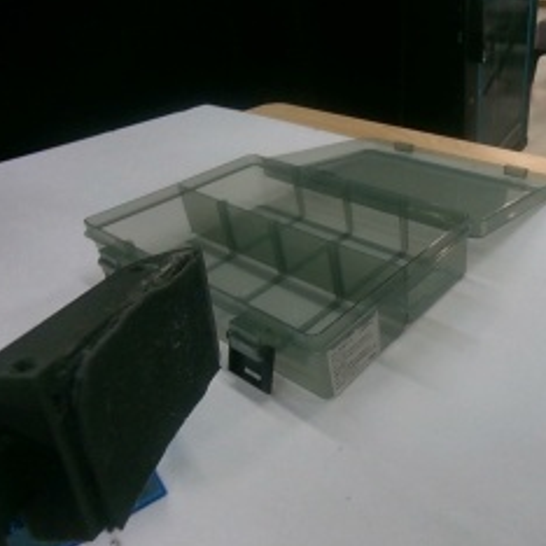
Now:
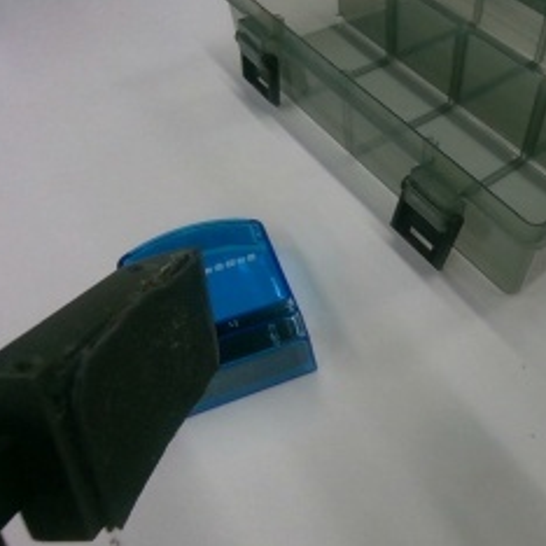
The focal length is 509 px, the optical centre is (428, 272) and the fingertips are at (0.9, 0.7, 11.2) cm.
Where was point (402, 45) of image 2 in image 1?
[242, 243]
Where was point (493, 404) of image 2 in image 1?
[316, 483]
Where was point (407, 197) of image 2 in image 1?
[232, 343]
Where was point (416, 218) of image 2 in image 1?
[245, 358]
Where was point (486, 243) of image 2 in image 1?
[306, 366]
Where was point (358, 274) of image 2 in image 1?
[204, 414]
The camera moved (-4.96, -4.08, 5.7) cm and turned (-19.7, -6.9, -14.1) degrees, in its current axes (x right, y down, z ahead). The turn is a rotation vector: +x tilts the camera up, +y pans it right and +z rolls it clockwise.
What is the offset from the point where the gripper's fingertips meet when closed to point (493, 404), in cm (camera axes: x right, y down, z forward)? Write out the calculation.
Same point in image 1: (316, 483)
Lens distortion: small
Corrected for the turn = (316, 483) rotated by (19.7, 6.9, 14.1) degrees = (361, 273)
Disparity in x = 361 - 493 = -132 px
Pixels from centre = 361 - 428 = -67 px
Depth = (focal length · move right - pixels from centre · move ahead) / disparity = (509 · (-4.96) - (-67) · 5.7) / (-132) = (-2524.64 - (-381.9)) / (-132) = -2142.74 / (-132) = 16.2 cm
Right of the camera = (x - centre x) · depth / focal length = (493 - 428) · 16.2 / 509 = 2.1 cm
Down from the camera = (y - centre y) · depth / focal length = (404 - 272) · 16.2 / 509 = 4.2 cm
Offset = (right, down, depth) - fingertips = (2.1, 4.2, 16.2) - (0.9, 0.7, 11.2) = (1.2, 3.5, 5.0) cm
Would the fingertips close on that exact spot? no
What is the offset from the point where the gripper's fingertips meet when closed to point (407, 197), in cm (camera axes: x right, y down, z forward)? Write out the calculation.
Same point in image 1: (232, 343)
Lens distortion: small
Corrected for the turn = (232, 343) rotated by (19.7, 6.9, 14.1) degrees = (306, 126)
Disparity in x = 306 - 407 = -101 px
Pixels from centre = 306 - 428 = -122 px
Depth = (focal length · move right - pixels from centre · move ahead) / disparity = (509 · (-4.96) - (-122) · 5.7) / (-101) = (-2524.64 - (-695.4)) / (-101) = -1829.24 / (-101) = 18.1 cm
Right of the camera = (x - centre x) · depth / focal length = (407 - 428) · 18.1 / 509 = -0.7 cm
Down from the camera = (y - centre y) · depth / focal length = (197 - 272) · 18.1 / 509 = -2.7 cm
Offset = (right, down, depth) - fingertips = (-0.7, -2.7, 18.1) - (0.9, 0.7, 11.2) = (-1.6, -3.4, 6.9) cm
Would the fingertips close on that exact spot? no
